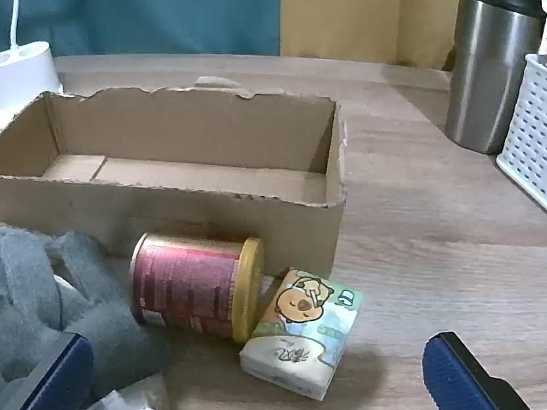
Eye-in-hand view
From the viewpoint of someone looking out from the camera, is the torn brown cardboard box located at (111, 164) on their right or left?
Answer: left
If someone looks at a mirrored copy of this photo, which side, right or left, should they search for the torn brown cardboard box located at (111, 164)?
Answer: right
